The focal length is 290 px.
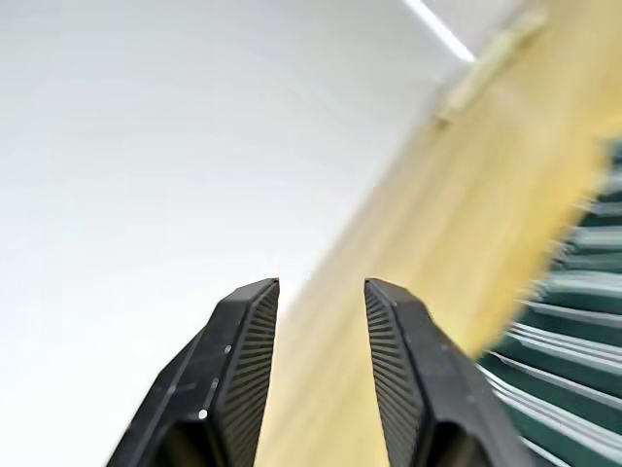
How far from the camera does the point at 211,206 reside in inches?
24.70

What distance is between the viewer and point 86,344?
53.0cm

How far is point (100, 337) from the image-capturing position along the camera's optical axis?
0.54 m

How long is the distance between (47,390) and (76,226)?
290 mm

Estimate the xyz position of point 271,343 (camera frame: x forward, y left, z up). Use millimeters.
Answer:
(84, 12, -26)

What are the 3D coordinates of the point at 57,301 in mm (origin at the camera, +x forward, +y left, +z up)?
(524, 456, -87)

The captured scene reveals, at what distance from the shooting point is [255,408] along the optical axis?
0.07 meters

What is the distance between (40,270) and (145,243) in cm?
17.2

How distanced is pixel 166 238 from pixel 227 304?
0.59 meters

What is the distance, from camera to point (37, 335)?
19.99 inches

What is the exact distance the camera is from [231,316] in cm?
7.1

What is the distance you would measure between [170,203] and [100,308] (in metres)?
0.23

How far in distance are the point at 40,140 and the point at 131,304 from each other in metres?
0.34

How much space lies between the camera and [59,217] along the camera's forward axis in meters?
0.54

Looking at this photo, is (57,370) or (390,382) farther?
(57,370)

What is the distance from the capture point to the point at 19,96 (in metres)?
0.52

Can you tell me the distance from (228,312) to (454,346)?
52 mm

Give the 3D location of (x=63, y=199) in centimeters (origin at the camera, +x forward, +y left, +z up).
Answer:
(53.9, 45.8, 9.6)

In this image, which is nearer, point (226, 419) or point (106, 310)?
point (226, 419)

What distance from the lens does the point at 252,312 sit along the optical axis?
72 millimetres
